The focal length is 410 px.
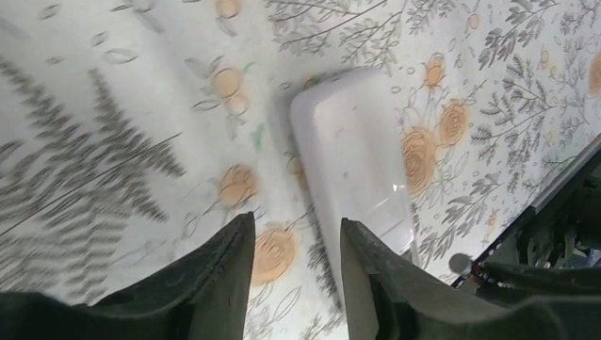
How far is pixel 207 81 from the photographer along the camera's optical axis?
16.2cm

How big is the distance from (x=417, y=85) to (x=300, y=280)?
128 mm

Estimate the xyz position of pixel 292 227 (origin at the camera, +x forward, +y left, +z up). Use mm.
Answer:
(198, 4, -28)

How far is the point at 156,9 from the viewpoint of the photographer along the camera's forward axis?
146mm

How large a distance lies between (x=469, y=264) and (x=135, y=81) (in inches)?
6.28

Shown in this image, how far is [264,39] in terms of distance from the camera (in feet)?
0.57

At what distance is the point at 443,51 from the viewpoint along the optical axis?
241 millimetres

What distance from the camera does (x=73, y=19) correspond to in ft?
0.43

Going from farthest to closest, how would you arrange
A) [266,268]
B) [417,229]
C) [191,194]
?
[417,229]
[266,268]
[191,194]

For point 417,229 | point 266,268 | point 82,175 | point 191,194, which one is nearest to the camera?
point 82,175

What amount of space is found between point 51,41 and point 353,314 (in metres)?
0.12

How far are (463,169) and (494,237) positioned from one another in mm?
79

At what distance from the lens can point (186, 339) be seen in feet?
0.20

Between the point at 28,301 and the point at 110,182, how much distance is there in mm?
123

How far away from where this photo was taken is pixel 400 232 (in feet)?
0.72

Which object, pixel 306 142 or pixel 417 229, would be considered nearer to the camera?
pixel 306 142

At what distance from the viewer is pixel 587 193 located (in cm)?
36.0

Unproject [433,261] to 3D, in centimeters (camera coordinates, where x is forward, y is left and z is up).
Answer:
(27.3, -9.1, -6.2)

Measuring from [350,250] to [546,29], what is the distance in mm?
289

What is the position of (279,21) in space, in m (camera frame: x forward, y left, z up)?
(0.175, 0.009, 0.064)

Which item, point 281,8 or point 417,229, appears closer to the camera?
point 281,8

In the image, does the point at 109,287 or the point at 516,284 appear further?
the point at 516,284

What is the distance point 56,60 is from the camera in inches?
5.17
